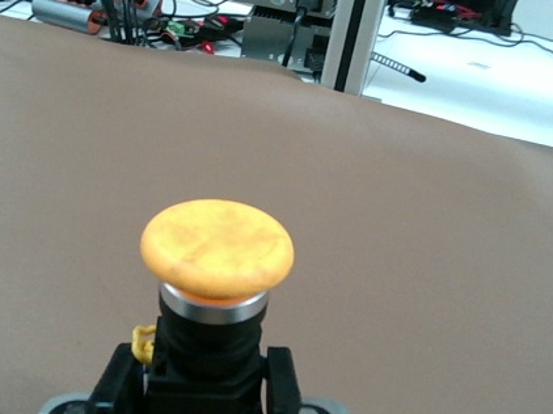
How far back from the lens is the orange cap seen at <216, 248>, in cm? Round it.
It's about 12 centimeters away.

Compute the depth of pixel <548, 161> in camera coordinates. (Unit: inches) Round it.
Pixel <548, 161> sits about 19 inches away.

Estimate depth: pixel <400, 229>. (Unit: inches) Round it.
About 13 inches.

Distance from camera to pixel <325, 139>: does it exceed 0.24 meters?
yep

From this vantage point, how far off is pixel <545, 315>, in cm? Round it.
Close to 28 centimeters.

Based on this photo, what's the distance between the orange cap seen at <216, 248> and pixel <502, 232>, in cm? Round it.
Close to 28 centimeters.

